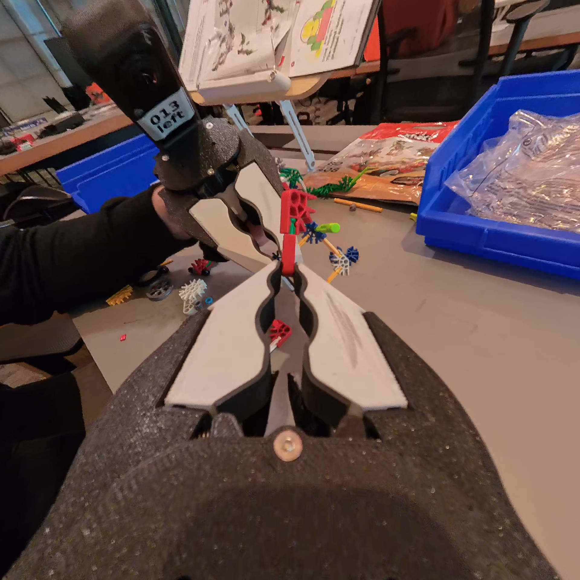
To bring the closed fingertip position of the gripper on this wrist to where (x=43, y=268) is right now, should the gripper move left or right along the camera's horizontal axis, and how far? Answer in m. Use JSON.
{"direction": "left", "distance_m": 0.316}

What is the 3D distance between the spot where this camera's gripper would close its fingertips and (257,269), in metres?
0.032

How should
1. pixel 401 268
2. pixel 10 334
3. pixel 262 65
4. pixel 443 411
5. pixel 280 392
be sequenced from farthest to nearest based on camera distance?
pixel 10 334 → pixel 262 65 → pixel 401 268 → pixel 280 392 → pixel 443 411

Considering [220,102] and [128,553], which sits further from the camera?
[220,102]

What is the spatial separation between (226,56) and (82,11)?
388mm

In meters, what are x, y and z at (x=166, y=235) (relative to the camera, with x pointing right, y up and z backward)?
(-0.158, 0.070, -0.311)

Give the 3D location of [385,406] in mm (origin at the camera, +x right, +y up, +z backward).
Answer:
(25, -30, -63)

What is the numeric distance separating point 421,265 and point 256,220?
19.9 centimetres

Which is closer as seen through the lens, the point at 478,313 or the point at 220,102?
the point at 478,313

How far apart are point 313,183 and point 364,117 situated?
6.826 ft

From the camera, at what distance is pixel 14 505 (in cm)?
23.3

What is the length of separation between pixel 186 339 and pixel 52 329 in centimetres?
57.5

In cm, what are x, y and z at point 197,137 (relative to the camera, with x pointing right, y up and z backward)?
(-7.5, 12.3, -19.6)

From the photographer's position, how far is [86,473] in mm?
50

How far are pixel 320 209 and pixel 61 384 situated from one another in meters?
0.507

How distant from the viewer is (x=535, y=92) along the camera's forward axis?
0.340 metres

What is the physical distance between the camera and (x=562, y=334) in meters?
0.202

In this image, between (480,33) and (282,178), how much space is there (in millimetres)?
1182

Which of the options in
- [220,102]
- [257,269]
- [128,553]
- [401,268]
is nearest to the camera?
[128,553]

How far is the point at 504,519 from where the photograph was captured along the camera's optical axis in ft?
0.147

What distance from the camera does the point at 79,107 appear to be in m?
3.519

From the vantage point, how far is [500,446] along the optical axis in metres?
0.164

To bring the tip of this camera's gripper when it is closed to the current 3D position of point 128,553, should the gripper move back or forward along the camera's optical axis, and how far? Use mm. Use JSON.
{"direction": "back", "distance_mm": 114}

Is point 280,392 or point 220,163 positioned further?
point 280,392

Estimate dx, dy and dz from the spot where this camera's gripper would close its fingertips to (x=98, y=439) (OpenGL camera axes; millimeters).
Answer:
(-45, -49, 97)

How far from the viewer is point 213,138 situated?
0.193m

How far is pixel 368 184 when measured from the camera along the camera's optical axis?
39.7 centimetres
